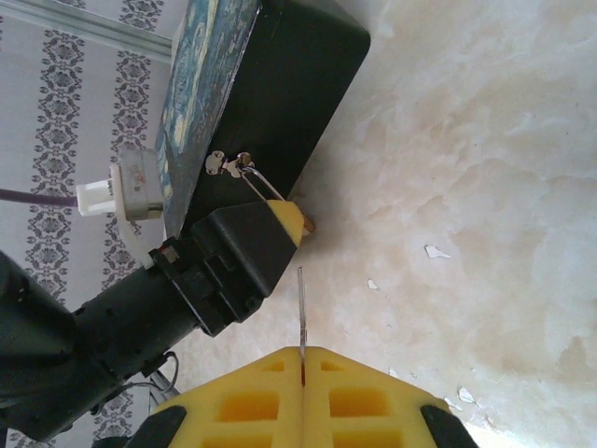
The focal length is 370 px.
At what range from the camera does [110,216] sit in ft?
2.534

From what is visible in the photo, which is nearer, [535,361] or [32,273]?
[535,361]

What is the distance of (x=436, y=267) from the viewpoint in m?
0.197

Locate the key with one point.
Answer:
[301,308]

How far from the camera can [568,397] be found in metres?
0.141

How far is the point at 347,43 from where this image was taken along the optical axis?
24.2 centimetres

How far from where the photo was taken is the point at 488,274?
0.563 ft

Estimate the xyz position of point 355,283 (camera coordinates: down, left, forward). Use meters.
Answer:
(0.038, -0.039, 0.251)

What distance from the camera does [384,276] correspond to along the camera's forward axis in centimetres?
22.8

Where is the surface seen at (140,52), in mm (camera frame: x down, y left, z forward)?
(-397, 359, 824)

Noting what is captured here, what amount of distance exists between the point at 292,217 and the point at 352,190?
0.050m

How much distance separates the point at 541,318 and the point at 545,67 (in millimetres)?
107

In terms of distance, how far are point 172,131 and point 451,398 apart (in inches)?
12.99

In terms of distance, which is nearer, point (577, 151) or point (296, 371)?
point (296, 371)

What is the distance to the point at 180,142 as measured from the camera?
0.339m

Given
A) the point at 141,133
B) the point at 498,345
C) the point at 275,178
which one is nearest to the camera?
the point at 498,345

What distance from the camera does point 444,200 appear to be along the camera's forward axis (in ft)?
0.639

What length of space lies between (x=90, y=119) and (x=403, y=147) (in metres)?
0.762
